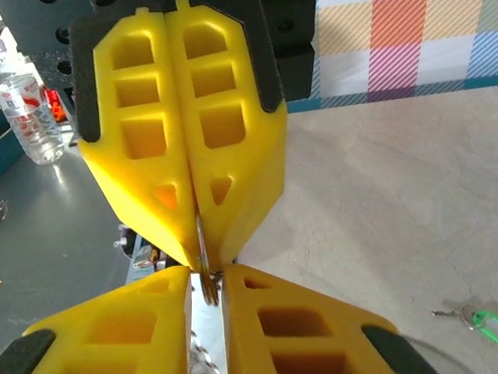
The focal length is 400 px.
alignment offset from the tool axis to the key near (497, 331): Right 0.269m; down 0.244m.
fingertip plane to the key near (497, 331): 0.178m.
